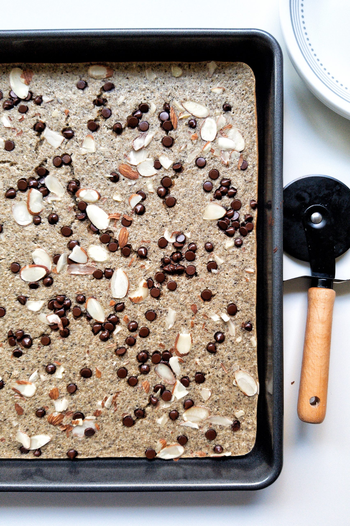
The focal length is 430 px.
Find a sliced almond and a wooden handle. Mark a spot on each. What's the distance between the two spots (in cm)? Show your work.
Sliced almond: pixel (18, 83), depth ≈ 29.5 cm
Wooden handle: pixel (316, 356), depth ≈ 29.5 cm
Difference in the image plane ≈ 27.5 cm
Depth difference = 29.5 - 29.5 = 0.0 cm
Distance = √(difference in the image plane² + depth difference²) = √(27.5² + 0.0²) = 27.5 cm
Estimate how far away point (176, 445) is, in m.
0.298
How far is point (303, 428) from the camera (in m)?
0.315
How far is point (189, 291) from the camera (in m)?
0.296
